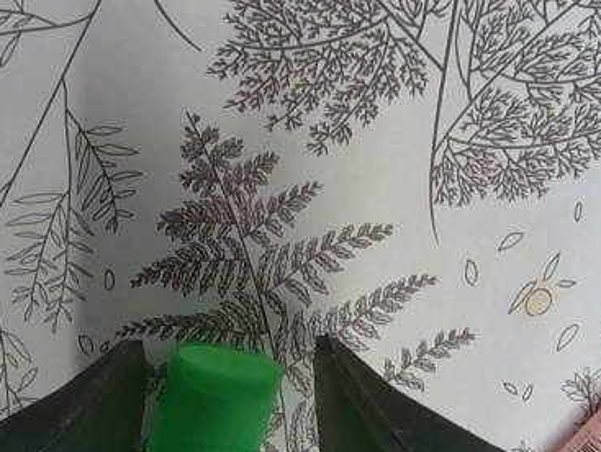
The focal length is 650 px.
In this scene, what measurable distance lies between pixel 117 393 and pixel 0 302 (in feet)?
0.149

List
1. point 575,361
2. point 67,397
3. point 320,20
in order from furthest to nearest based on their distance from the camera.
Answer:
point 575,361
point 320,20
point 67,397

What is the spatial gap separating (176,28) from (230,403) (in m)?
0.079

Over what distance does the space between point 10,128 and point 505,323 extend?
12.8 centimetres

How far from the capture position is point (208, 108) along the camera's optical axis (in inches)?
5.50

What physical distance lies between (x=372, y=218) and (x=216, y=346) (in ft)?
0.156

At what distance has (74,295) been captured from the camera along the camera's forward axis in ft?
0.465

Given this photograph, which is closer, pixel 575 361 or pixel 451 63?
pixel 451 63

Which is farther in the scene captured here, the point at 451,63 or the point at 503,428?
the point at 503,428

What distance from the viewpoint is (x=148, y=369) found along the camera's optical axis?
0.150 meters

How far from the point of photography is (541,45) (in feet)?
0.506

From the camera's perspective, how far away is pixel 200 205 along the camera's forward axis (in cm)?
14.4

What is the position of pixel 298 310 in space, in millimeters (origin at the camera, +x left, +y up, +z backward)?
(1, -20, -156)

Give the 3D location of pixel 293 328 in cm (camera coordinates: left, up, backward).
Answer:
(0.2, -2.5, -15.7)

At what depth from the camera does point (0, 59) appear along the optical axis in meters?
0.127

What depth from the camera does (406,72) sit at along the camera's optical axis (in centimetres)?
14.8

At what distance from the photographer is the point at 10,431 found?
0.084 meters

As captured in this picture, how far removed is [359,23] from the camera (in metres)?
0.143

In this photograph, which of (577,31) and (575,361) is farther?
(575,361)

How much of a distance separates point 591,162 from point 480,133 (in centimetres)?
3.1

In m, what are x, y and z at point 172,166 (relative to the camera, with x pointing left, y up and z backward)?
(0.028, 0.013, -0.141)

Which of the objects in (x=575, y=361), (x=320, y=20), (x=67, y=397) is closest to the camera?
(x=67, y=397)

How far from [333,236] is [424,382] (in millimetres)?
48
